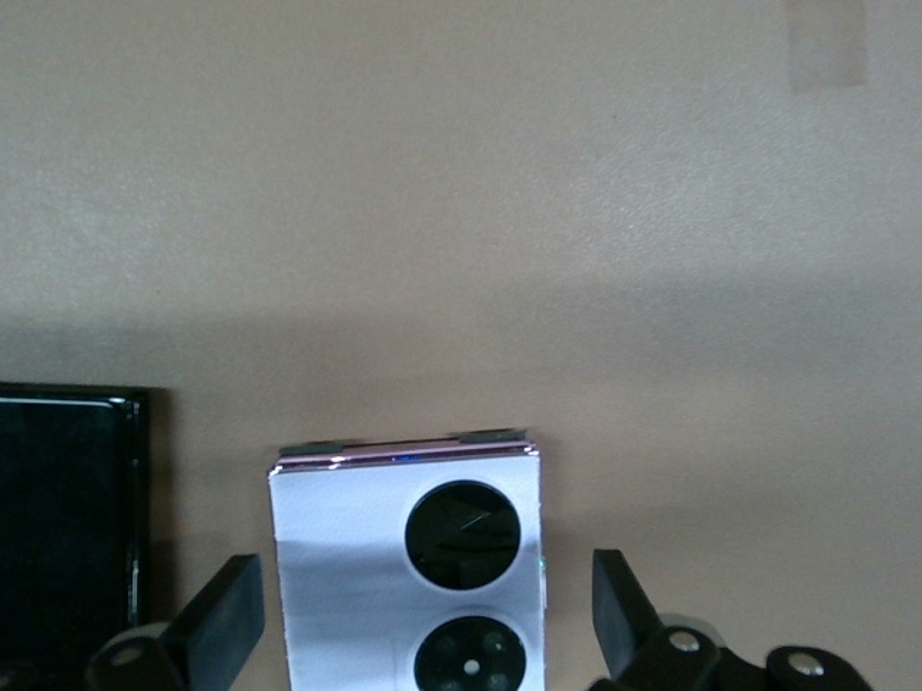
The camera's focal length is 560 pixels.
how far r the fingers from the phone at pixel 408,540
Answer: 16 mm
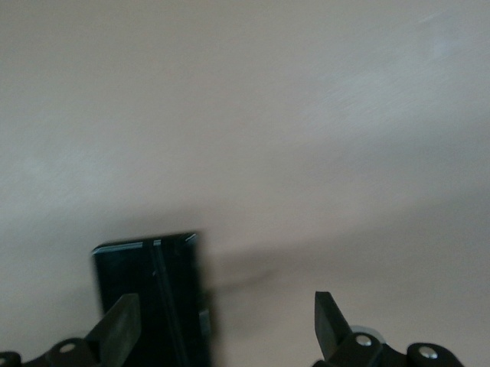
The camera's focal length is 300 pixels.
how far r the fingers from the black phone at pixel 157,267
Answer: 61 mm
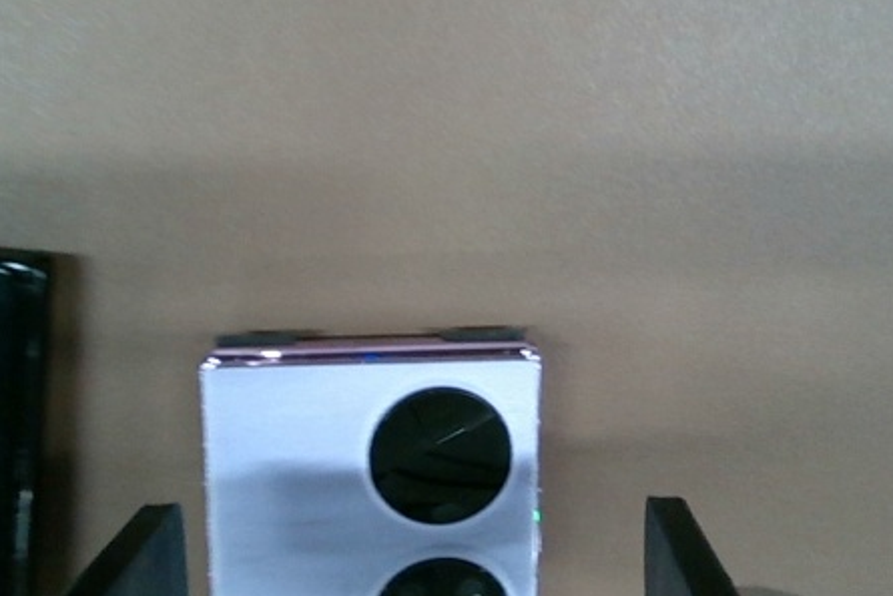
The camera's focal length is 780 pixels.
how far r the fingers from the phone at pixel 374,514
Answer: 14 mm
